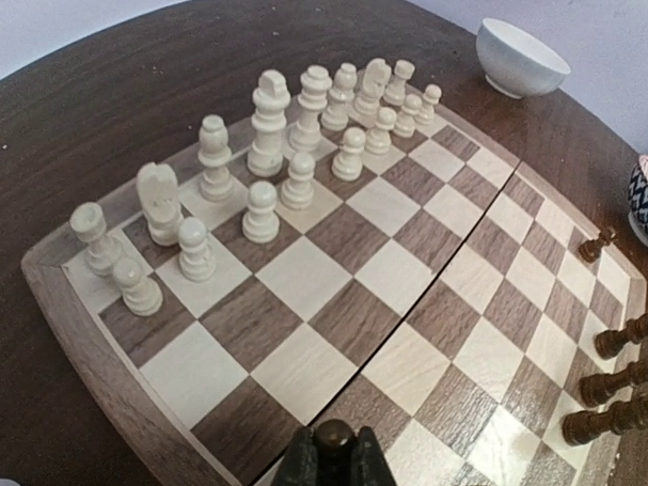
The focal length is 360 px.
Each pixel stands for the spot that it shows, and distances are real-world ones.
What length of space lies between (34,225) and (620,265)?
391 mm

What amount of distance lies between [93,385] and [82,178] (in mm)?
140

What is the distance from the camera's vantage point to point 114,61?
0.891ft

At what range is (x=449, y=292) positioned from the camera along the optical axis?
161mm

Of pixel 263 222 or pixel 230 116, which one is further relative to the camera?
pixel 230 116

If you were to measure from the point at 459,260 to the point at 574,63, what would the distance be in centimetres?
52.2

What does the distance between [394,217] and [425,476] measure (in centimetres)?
12.2

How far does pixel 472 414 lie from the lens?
12.8cm

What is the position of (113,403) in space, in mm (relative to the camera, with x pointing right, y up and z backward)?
(-77, -57, -107)

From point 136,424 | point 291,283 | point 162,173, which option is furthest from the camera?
point 291,283

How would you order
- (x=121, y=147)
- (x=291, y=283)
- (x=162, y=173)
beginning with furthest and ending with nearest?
(x=121, y=147)
(x=291, y=283)
(x=162, y=173)

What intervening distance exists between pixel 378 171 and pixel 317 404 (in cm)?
12.9

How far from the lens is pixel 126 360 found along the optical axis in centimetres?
11.7

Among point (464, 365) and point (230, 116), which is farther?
point (230, 116)

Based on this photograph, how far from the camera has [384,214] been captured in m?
0.180

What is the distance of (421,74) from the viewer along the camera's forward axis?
34.0 centimetres

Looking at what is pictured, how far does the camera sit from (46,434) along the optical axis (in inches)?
4.35

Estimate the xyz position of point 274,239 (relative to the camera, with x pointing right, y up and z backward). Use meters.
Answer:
(-0.022, 0.001, -0.160)

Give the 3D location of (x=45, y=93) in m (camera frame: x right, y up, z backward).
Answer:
(-0.245, 0.134, -0.234)

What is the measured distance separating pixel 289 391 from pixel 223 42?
328 mm

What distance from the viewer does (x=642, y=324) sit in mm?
132

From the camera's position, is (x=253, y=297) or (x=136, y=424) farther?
(x=253, y=297)

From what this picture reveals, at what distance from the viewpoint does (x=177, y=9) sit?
14.08 inches
